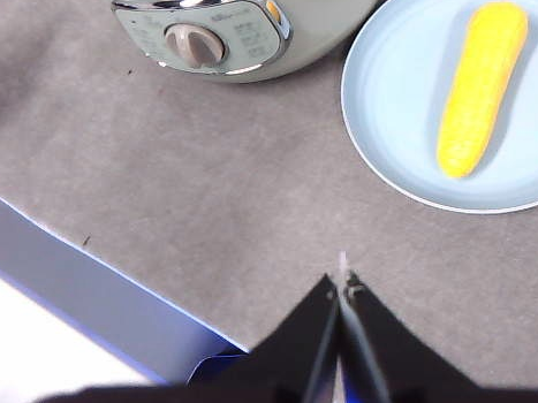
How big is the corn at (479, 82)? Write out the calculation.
Physical size ≈ 13.0 cm
Endpoints: (449, 175), (506, 3)
Apparent size = sqrt((506 - 449)^2 + (175 - 3)^2) = 181 px
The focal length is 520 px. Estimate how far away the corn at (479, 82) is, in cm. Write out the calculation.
Distance from the camera = focal length * physical size / apparent size = 520 * 13.0 / 181 = 37.3 cm
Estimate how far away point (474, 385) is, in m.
0.08
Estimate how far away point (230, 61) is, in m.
0.36
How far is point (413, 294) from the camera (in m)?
0.35
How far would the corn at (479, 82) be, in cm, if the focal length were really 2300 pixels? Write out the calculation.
Distance from the camera = focal length * physical size / apparent size = 2300 * 13.0 / 181 = 165.2 cm
